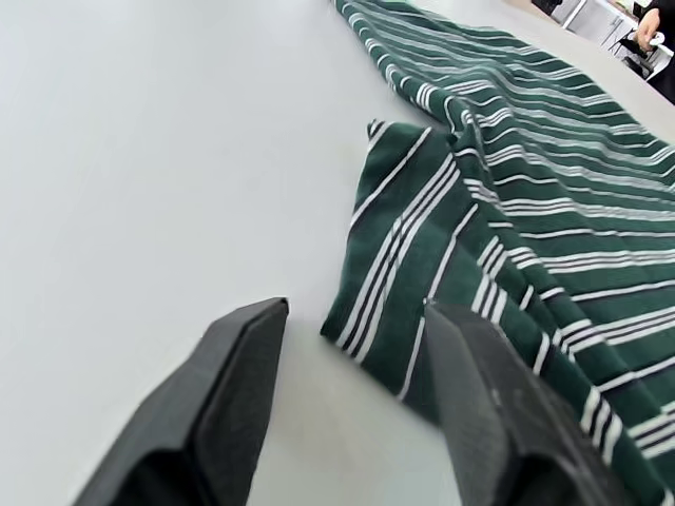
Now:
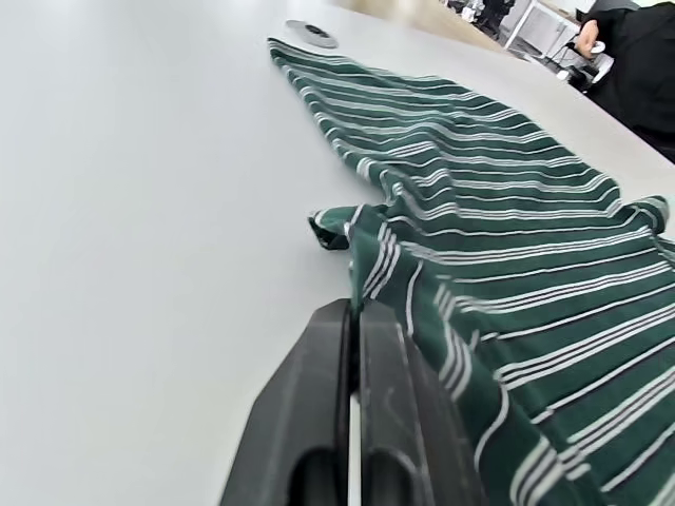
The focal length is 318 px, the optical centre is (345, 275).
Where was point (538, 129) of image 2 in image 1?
[601, 91]
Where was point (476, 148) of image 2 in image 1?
[536, 102]
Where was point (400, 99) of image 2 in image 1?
[454, 44]
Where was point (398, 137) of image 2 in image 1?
[455, 75]
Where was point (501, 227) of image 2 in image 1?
[568, 182]
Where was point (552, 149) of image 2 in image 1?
[615, 114]
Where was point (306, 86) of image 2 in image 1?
[356, 13]
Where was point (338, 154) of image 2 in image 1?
[391, 81]
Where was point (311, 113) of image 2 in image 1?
[361, 39]
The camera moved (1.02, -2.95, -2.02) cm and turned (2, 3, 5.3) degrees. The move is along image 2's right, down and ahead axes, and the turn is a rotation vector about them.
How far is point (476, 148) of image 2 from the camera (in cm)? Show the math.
Same point in image 1: (536, 102)
Lens distortion: small
Corrected for the turn = (536, 102) rotated by (-2, -3, -5.3) degrees = (495, 105)
Parallax in y = 105 - 148 = -43 px
Pixels from centre = 105 - 275 = -170 px
Depth = (focal length × move down - pixels from centre × move ahead) / parallax = (318 × (-2.95) - (-170) × (-2.02)) / (-43) = (-938.1 - 343.4) / (-43) = -1281.5 / (-43) = 29.8 cm
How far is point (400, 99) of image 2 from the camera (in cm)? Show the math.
Same point in image 1: (454, 44)
Lens distortion: small
Corrected for the turn = (454, 44) rotated by (-2, -3, -5.3) degrees = (413, 56)
Parallax in y = 56 - 99 = -43 px
Pixels from centre = 56 - 275 = -219 px
Depth = (focal length × move down - pixels from centre × move ahead) / parallax = (318 × (-2.95) - (-219) × (-2.02)) / (-43) = (-938.1 - 442.38) / (-43) = -1380.48 / (-43) = 32.1 cm
